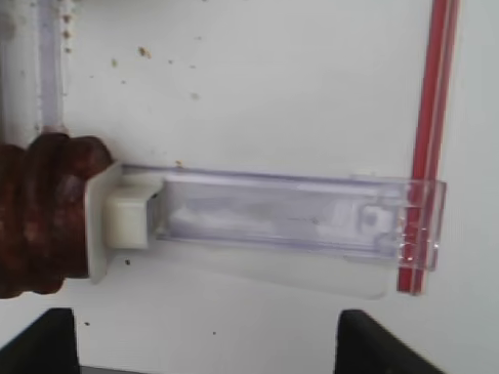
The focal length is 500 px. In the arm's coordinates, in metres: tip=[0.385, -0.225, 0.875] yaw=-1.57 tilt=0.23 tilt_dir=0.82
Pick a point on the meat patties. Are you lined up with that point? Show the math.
Meat patties: at (26, 217)
Where the gripper would land: (246, 230)
Gap right in the image ≈ -0.072 m
Gap up in the image ≈ 0.016 m
Image right, in the arm's axes = (cos(yaw), sin(yaw)) = (cos(-1.57), sin(-1.57)) = (0.001, -1.000)
Image up, in the arm's axes = (-sin(yaw), cos(yaw)) = (1.000, 0.001)
Move = gap right × image right + gap up × image up = -0.072 × (0.001, -1.000) + 0.016 × (1.000, 0.001) = (0.016, 0.072) m
Target = tip + move = (0.385, -0.225) + (0.016, 0.072) = (0.401, -0.153) m
Distance to move = √(0.016² + 0.072²) = 0.074 m
Lined up (within 0.02 m)? 0.074 ≥ 0.02, so no
